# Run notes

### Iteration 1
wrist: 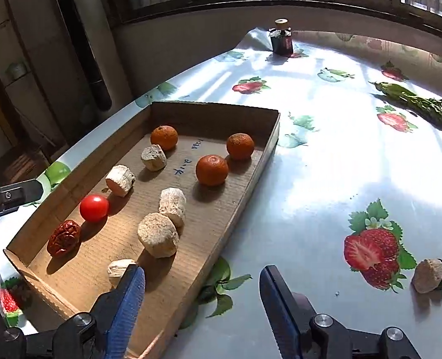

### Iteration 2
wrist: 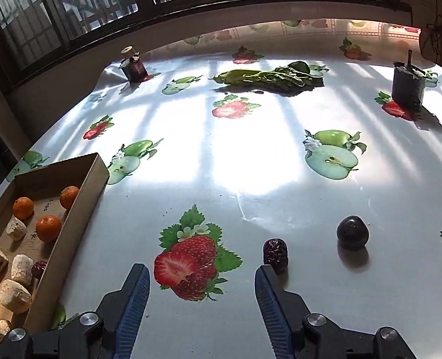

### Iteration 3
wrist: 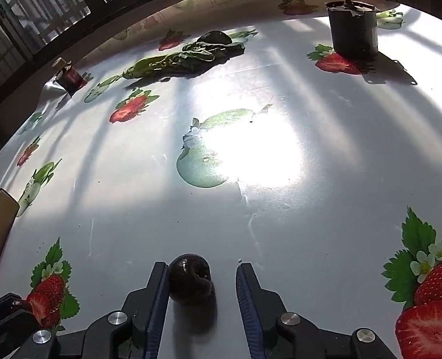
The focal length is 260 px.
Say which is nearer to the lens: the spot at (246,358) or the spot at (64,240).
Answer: The spot at (246,358)
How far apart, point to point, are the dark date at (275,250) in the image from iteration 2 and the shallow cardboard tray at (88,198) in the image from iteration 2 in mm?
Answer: 212 millimetres
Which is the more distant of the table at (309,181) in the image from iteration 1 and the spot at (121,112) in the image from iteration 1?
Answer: The spot at (121,112) in the image from iteration 1
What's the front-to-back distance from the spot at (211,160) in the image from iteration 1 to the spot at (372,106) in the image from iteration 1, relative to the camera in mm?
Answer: 104 millimetres
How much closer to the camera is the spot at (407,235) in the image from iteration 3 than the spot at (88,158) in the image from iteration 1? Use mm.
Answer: 184 millimetres
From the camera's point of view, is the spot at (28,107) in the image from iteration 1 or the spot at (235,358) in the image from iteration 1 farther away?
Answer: The spot at (28,107) in the image from iteration 1
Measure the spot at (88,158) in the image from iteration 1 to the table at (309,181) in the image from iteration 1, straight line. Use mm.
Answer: 262 millimetres
